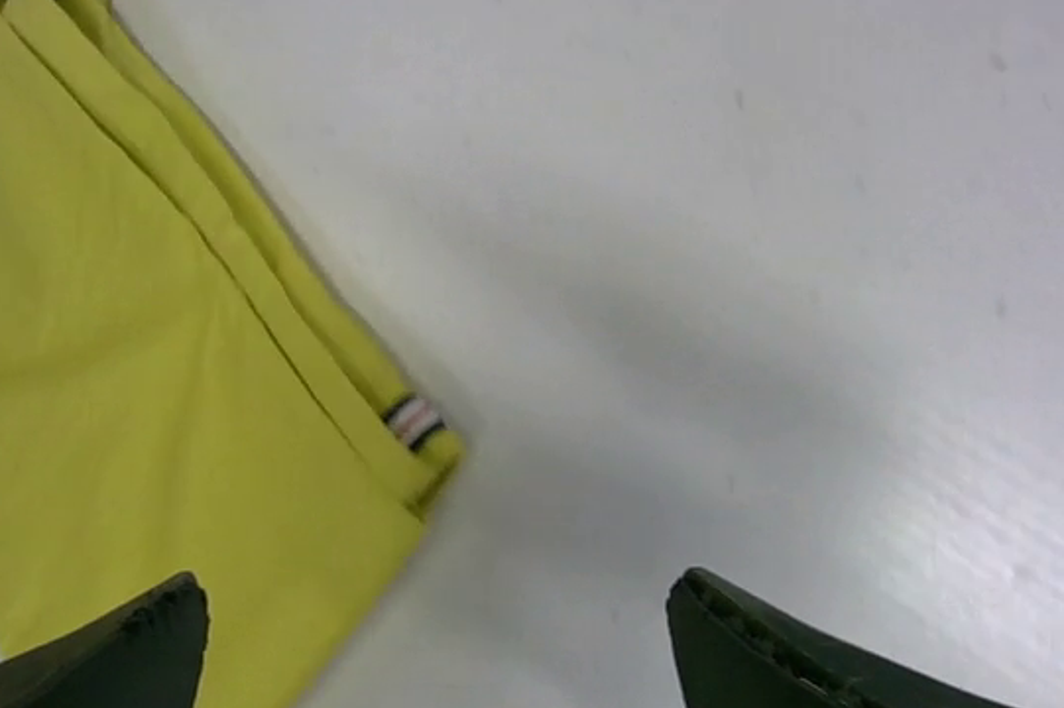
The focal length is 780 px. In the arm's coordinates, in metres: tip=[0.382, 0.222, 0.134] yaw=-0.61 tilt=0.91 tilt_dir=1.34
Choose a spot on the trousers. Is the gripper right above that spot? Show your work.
Trousers: pixel (101, 386)
Where the gripper would land: (605, 527)
Gap right in the image ≈ -0.232 m
Gap up in the image ≈ 0.059 m
Image right, in the arm's axes = (cos(yaw), sin(yaw)) = (cos(-0.61), sin(-0.61)) = (0.820, -0.573)
Image up, in the arm's axes = (-sin(yaw), cos(yaw)) = (0.573, 0.820)
Move = gap right × image right + gap up × image up = -0.232 × (0.820, -0.573) + 0.059 × (0.573, 0.820) = (-0.156, 0.181) m
Goal = tip + move = (0.382, 0.222) + (-0.156, 0.181) = (0.226, 0.403) m
Length of the move = √((-0.156)² + 0.181²) = 0.239 m
Lined up (within 0.02 m)? 0.239 ≥ 0.02, so no
